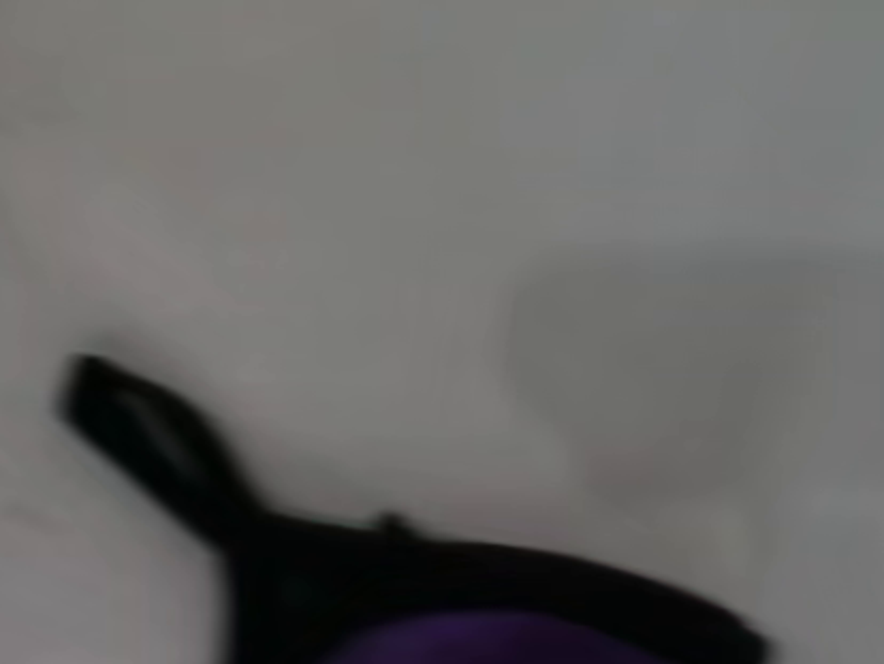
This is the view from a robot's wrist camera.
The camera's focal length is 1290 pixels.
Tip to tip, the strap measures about 0.05 metres.
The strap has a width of 0.02 metres.
